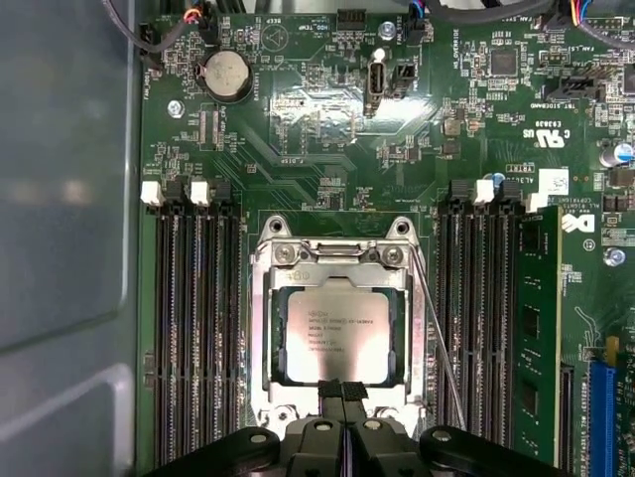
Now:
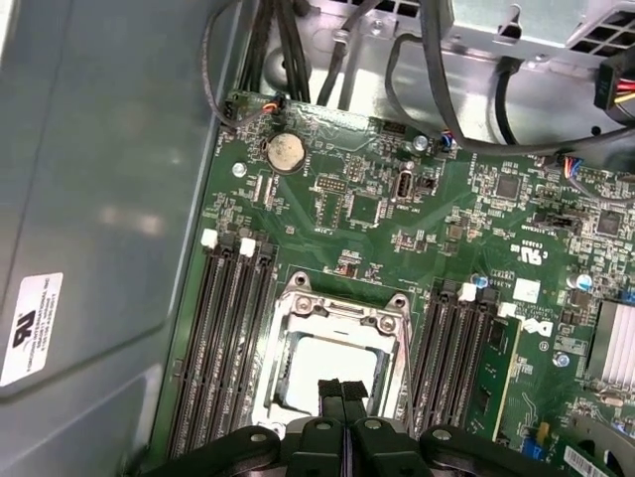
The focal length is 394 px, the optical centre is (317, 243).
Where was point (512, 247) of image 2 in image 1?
[525, 133]
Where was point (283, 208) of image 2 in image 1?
[238, 144]
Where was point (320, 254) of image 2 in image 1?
[294, 190]
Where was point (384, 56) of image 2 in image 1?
out of view
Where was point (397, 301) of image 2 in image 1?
[399, 227]
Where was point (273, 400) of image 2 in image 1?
[272, 380]
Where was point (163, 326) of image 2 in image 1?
[117, 315]
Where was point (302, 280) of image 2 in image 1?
[278, 226]
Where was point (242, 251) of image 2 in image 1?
[194, 200]
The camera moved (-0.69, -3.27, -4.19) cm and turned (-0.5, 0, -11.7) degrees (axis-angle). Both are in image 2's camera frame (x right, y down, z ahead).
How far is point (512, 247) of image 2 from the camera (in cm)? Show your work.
Match in image 1: (525, 133)
Lens distortion: small
Without the rotation = (525, 133) rotated by (0.5, 0, 11.7) degrees = (544, 174)
Disparity in y = 174 - 247 = -73 px
Pixels from centre = 174 - 243 = -69 px
Depth = (focal length * move down - pixels from centre * move ahead) / disparity = (394 * (-3.27) - (-69) * (-4.19)) / (-73) = (-1288.38 - 289.11) / (-73) = -1577.49 / (-73) = 21.6 cm
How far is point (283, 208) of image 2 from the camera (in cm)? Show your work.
Match in image 1: (238, 144)
Lens distortion: small
Without the rotation = (238, 144) rotated by (0.5, 0, 11.7) degrees = (260, 126)
Disparity in y = 126 - 208 = -82 px
Pixels from centre = 126 - 243 = -117 px
Depth = (focal length * move down - pixels from centre * move ahead) / disparity = (394 * (-3.27) - (-117) * (-4.19)) / (-82) = (-1288.38 - 490.23) / (-82) = -1778.61 / (-82) = 21.7 cm
